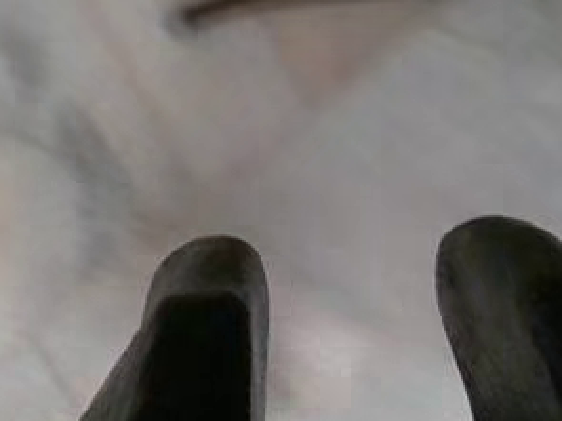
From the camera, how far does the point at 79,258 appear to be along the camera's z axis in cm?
65.1

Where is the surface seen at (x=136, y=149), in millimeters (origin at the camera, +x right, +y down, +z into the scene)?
(-125, -52, 665)

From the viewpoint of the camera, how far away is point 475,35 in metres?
0.70

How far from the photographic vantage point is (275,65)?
68.1cm

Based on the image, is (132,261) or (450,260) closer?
(450,260)

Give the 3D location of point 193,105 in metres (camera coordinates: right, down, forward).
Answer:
(-0.076, -0.090, 0.672)

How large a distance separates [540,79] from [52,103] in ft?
1.41

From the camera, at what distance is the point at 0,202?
65.5cm

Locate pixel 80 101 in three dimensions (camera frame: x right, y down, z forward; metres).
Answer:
(-0.174, -0.094, 0.670)

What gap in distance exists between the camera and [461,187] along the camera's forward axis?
0.67m

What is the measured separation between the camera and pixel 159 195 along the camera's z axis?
0.66 m

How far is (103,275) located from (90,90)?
162mm

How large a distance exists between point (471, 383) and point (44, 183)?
61.6cm

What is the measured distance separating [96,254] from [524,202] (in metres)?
0.37

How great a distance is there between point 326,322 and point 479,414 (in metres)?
0.57

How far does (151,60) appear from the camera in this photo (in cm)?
67.8

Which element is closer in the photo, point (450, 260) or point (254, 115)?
point (450, 260)

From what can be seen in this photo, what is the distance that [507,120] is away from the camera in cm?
68.1

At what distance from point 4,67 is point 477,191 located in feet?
1.39

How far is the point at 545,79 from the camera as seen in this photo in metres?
0.69
